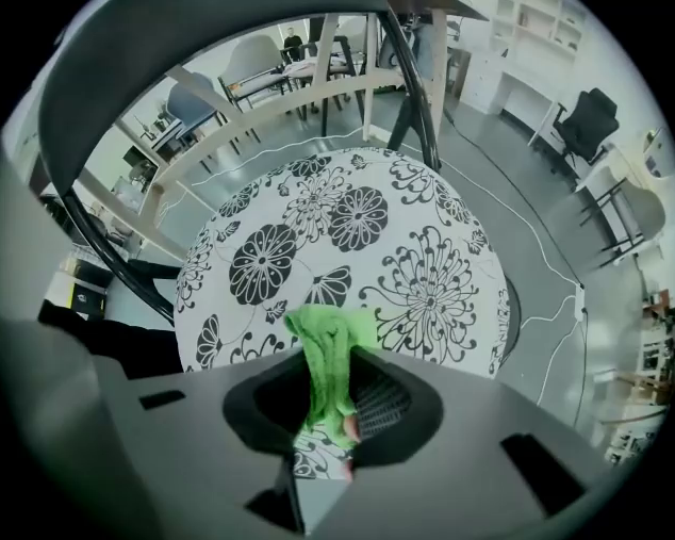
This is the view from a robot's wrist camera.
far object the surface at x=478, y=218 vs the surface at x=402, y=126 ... the surface at x=478, y=218
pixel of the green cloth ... x=331, y=361
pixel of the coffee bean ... not in the image
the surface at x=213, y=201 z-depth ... 861 millimetres
